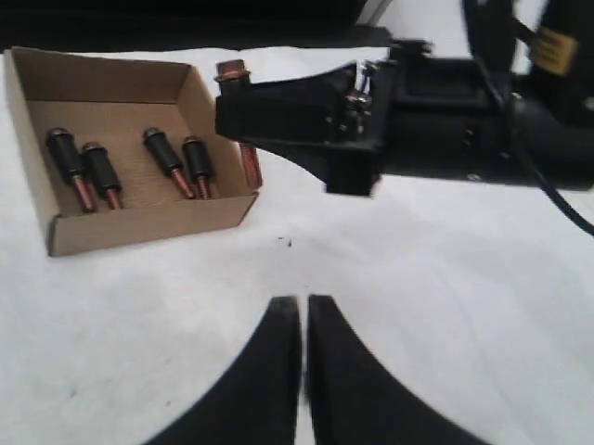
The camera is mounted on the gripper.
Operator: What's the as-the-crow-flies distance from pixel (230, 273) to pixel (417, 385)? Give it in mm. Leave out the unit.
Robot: 179
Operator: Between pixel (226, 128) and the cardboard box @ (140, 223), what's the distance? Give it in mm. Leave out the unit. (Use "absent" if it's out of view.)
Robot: 111
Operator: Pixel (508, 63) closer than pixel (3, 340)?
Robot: yes
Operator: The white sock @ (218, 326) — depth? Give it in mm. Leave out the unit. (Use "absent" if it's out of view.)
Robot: absent
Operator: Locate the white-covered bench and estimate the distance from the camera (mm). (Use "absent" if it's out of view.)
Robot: (418, 324), 424 mm
